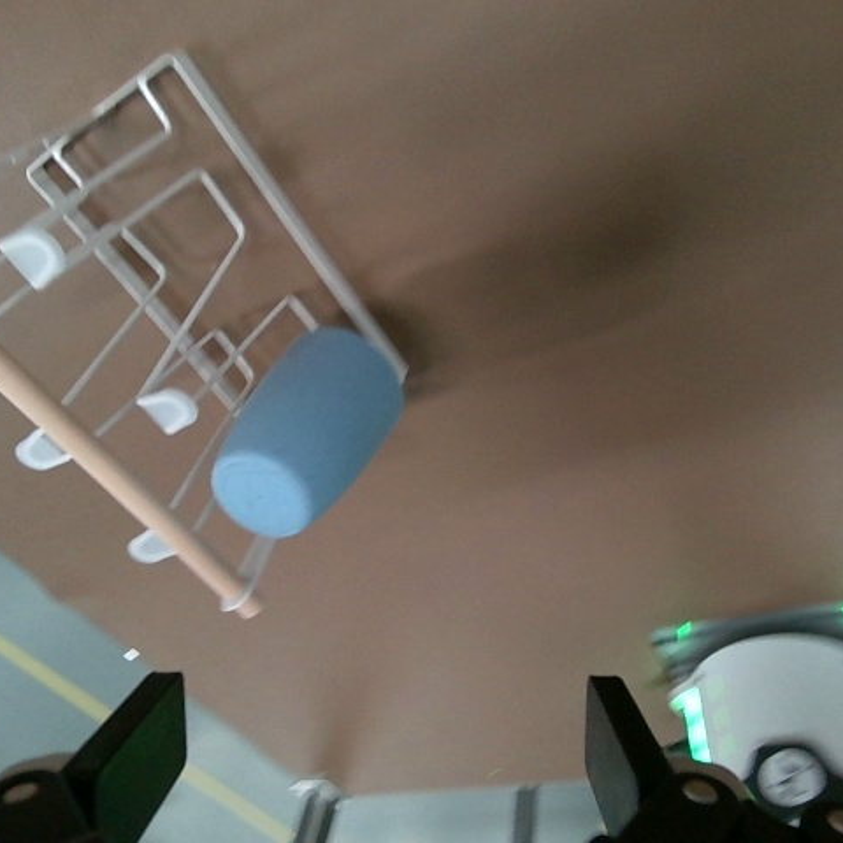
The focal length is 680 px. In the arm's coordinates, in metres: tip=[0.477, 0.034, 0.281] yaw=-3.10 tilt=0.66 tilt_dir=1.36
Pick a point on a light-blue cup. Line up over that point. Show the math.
Light-blue cup: pixel (304, 431)
Going straight down, the gripper lands at: (507, 209)
Error right in the picture ~ -0.079 m
Error up in the picture ~ -0.058 m
Picture right, in the arm's axes = (cos(yaw), sin(yaw)) = (cos(-3.10), sin(-3.10)) = (-0.999, -0.042)
Picture up, in the arm's axes = (-sin(yaw), cos(yaw)) = (0.042, -0.999)
Move = error right * picture right + error up * picture up = -0.079 * (-0.999, -0.042) + (-0.058) * (0.042, -0.999) = (0.076, 0.061) m
New position = tip + move = (0.477, 0.034) + (0.076, 0.061) = (0.553, 0.095) m
Length of the move = sqrt(0.076**2 + 0.061**2) = 0.097 m
Lined up before the move (within 0.02 m)? 0.097 >= 0.02, so no
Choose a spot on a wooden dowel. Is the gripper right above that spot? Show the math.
Wooden dowel: pixel (41, 411)
Going straight down, the gripper lands at: (507, 209)
Error right in the picture ~ -0.180 m
Error up in the picture ~ -0.029 m
Picture right, in the arm's axes = (cos(yaw), sin(yaw)) = (cos(-3.10), sin(-3.10)) = (-0.999, -0.042)
Picture up, in the arm's axes = (-sin(yaw), cos(yaw)) = (0.042, -0.999)
Move = error right * picture right + error up * picture up = -0.180 * (-0.999, -0.042) + (-0.029) * (0.042, -0.999) = (0.179, 0.037) m
New position = tip + move = (0.477, 0.034) + (0.179, 0.037) = (0.656, 0.071) m
Length of the move = sqrt(0.179**2 + 0.037**2) = 0.183 m
Lined up (within 0.02 m)? 0.183 >= 0.02, so no
